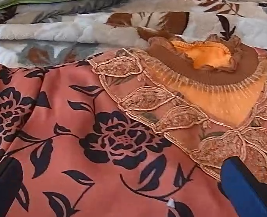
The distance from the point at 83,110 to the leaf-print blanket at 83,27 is 14.3 cm.
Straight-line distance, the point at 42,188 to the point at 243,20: 35.8 cm.
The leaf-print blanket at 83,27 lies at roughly 29.8 cm from the camera.
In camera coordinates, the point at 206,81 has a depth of 24.5 cm.
